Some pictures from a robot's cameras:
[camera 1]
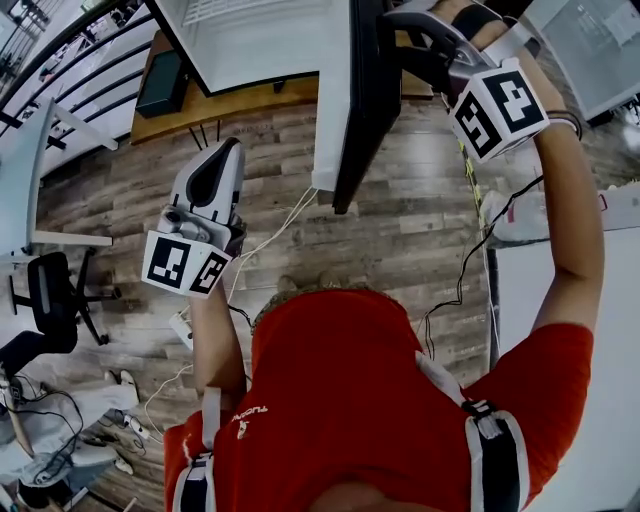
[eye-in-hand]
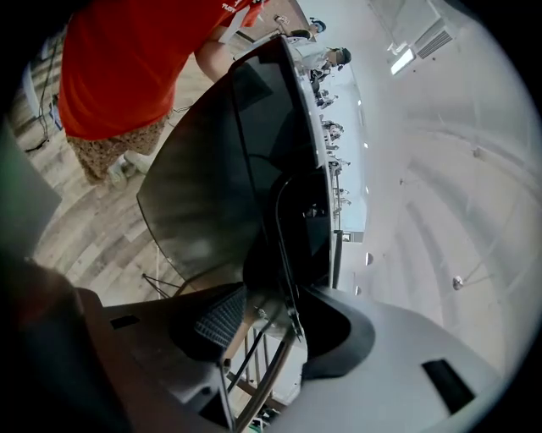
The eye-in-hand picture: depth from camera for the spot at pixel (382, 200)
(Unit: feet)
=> 11.8 feet.
